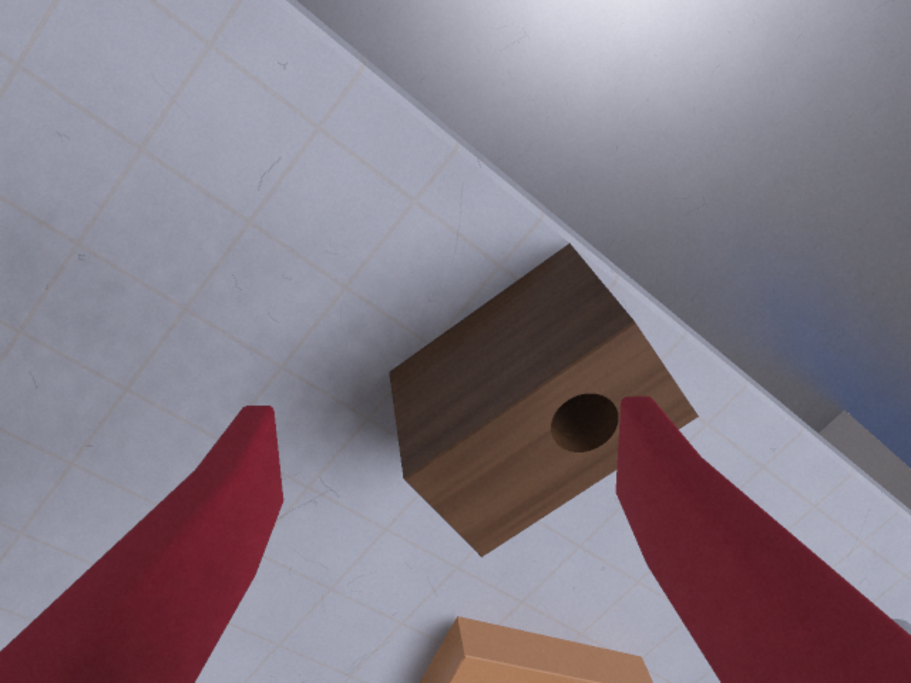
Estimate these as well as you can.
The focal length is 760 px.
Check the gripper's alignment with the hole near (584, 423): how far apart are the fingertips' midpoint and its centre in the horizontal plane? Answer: 43 mm
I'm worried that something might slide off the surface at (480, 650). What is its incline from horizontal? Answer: 89°
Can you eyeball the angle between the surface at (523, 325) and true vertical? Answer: 0°
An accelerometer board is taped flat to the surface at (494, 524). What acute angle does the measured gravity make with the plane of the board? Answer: 90°
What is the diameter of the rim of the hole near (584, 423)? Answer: 18 mm
